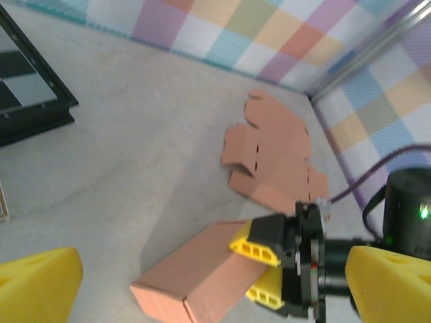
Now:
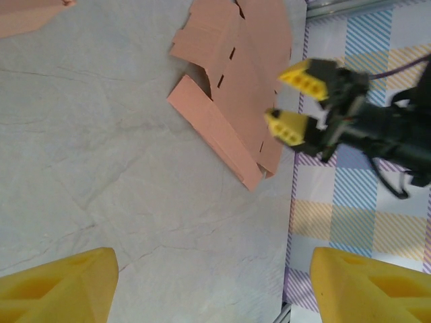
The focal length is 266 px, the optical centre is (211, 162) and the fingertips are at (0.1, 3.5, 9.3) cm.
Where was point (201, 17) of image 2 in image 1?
[230, 141]
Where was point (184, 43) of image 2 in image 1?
[227, 156]
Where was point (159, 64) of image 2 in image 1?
[217, 171]
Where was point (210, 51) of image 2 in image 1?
[241, 154]
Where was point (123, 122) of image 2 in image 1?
[208, 204]
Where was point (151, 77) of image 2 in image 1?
[216, 178]
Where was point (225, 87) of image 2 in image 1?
[260, 168]
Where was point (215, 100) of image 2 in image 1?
[257, 177]
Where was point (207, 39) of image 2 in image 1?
[237, 149]
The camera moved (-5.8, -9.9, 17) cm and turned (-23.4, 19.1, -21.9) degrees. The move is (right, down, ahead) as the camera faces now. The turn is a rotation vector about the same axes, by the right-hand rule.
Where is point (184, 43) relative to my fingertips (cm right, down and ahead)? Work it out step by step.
Same point in image 1: (227, 156)
Lens distortion: small
With the camera's turn undone = (227, 156) rotated by (23.4, -19.1, 21.9) degrees = (159, 28)
Shift in x = 159 - 184 = -25 px
Pixels from centre = 159 - 211 = -52 px
Depth = (focal length * move right - pixels from centre * move ahead) / shift = (266 * (-5.8) - (-52) * 17) / (-25) = (-1542.8 - (-884)) / (-25) = -658.8 / (-25) = 26.4 cm
Right of the camera = (x - centre x) * depth / focal length = (184 - 211) * 26.4 / 266 = -2.7 cm
Down from the camera = (y - centre y) * depth / focal length = (43 - 162) * 26.4 / 266 = -11.8 cm
From the fingertips = (right, down, depth) - fingertips = (-2.7, -11.8, 26.4) - (0.1, 3.5, 9.3) = (-2.8, -15.3, 17.1) cm
Between the fingers? no
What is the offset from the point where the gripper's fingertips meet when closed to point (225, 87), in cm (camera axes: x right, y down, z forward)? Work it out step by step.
Same point in image 1: (260, 168)
Lens distortion: small
With the camera's turn undone = (260, 168) rotated by (23.4, -19.1, 21.9) degrees = (188, 58)
Shift in x = 188 - 225 = -37 px
Pixels from centre = 188 - 211 = -23 px
Depth = (focal length * move right - pixels from centre * move ahead) / shift = (266 * (-5.8) - (-23) * 17) / (-37) = (-1542.8 - (-391)) / (-37) = -1151.8 / (-37) = 31.1 cm
Right of the camera = (x - centre x) * depth / focal length = (225 - 211) * 31.1 / 266 = 1.6 cm
Down from the camera = (y - centre y) * depth / focal length = (87 - 162) * 31.1 / 266 = -8.8 cm
From the fingertips = (right, down, depth) - fingertips = (1.6, -8.8, 31.1) - (0.1, 3.5, 9.3) = (1.5, -12.3, 21.8) cm
Between the fingers? no
